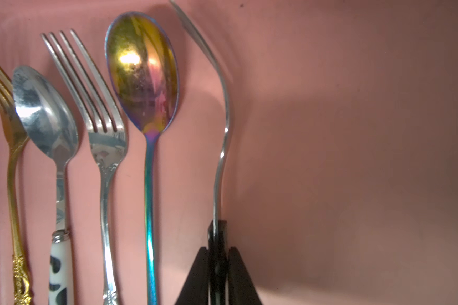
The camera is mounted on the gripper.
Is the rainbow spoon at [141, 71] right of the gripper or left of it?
left
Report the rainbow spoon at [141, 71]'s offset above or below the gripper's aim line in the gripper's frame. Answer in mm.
84 mm up
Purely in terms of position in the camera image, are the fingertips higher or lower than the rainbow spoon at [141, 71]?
lower
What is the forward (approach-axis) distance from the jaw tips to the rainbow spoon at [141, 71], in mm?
around 31 mm
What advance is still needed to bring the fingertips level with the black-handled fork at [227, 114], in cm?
around 3.4 cm
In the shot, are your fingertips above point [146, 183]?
no
